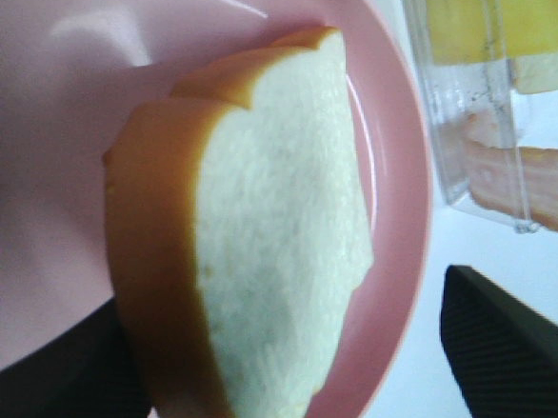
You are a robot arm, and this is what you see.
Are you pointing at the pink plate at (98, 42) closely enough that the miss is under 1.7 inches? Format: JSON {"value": false}
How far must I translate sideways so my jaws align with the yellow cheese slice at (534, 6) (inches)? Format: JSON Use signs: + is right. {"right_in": 4.0}
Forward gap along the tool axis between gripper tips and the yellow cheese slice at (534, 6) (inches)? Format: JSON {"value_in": 4.4}
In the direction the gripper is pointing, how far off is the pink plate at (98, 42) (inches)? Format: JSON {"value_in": 1.8}
